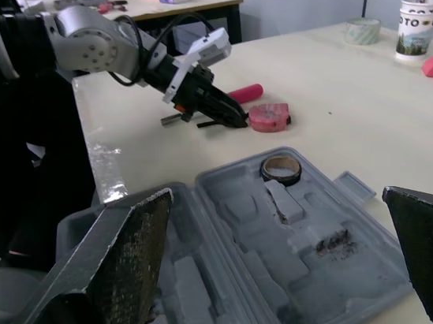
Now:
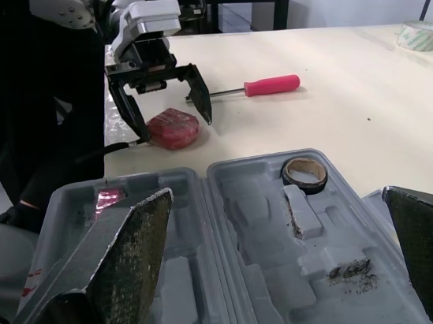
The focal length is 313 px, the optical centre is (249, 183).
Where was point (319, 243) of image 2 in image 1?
[303, 224]
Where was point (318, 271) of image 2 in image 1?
[306, 247]
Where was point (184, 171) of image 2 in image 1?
[174, 185]
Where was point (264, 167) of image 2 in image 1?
[245, 170]
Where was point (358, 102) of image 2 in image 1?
[318, 99]
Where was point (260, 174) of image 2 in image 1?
[242, 176]
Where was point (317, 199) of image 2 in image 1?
[295, 188]
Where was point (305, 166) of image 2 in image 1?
[280, 163]
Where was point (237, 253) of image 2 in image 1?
[234, 245]
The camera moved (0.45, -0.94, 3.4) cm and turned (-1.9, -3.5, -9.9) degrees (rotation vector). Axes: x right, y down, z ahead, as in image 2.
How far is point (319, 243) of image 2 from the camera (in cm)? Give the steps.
In image 1: (303, 224)
Lens distortion: small
With the camera's turn undone = (303, 224) rotated by (1.9, 3.5, 9.9) degrees = (315, 224)
Shift in y = 224 − 243 = -19 px
Pixels from centre = 224 − 183 = 41 px
Depth = (focal length × move down − pixels from centre × move ahead) / shift = (313 × (-0.94) − 41 × 3.4) / (-19) = (-294.22 − 139.4) / (-19) = -433.62 / (-19) = 22.8 cm
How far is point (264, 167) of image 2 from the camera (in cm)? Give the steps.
In image 1: (245, 170)
Lens distortion: small
With the camera's turn undone = (245, 170) rotated by (1.9, 3.5, 9.9) degrees = (267, 161)
Shift in y = 161 − 167 = -6 px, too small to triangulate
Depth ≈ 29.5 cm
